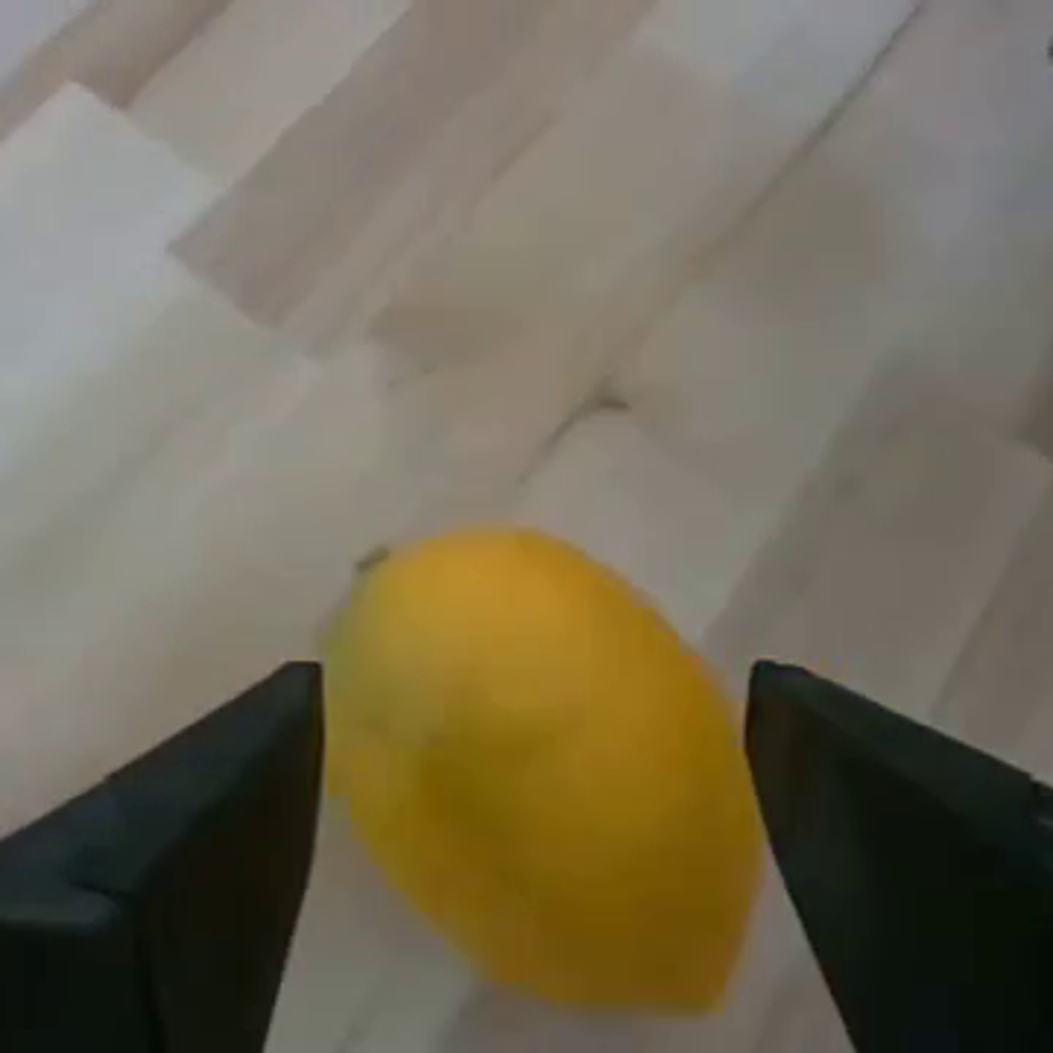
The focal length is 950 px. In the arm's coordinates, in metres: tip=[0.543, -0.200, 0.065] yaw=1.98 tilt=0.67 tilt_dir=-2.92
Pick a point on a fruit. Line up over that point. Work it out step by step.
Fruit: at (533, 767)
Spot straight below the gripper: (524, 710)
Gap right in the image ≈ 0.001 m
Gap up in the image ≈ -0.007 m
Image right, in the arm's axes = (cos(yaw), sin(yaw)) = (cos(1.98), sin(1.98)) = (-0.398, 0.917)
Image up, in the arm's axes = (-sin(yaw), cos(yaw)) = (-0.917, -0.398)
Move = gap right × image right + gap up × image up = 0.001 × (-0.398, 0.917) + (-0.007) × (-0.917, -0.398) = (0.006, 0.004) m
New position = tip + move = (0.543, -0.200) + (0.006, 0.004) = (0.549, -0.196) m
Distance to move = √(0.006² + 0.004²) = 0.007 m
Lined up before the move (within 0.02 m)? 0.007 < 0.02, so yes
